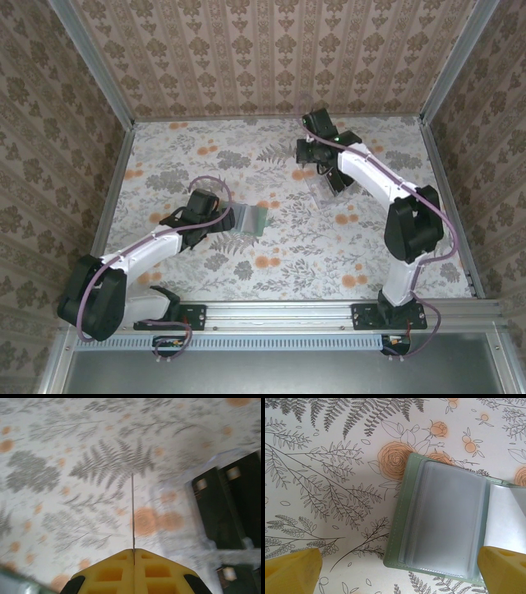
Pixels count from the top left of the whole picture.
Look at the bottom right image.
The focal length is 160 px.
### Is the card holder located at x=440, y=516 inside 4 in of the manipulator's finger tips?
Yep.

